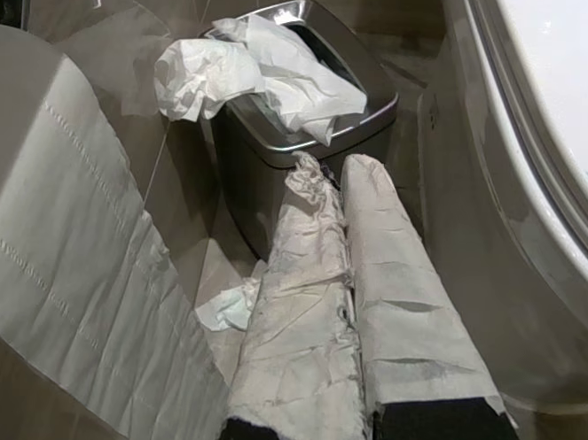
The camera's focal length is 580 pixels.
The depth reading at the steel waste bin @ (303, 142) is 58 centimeters.
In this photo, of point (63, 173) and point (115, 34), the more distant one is point (115, 34).
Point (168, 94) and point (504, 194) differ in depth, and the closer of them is point (504, 194).
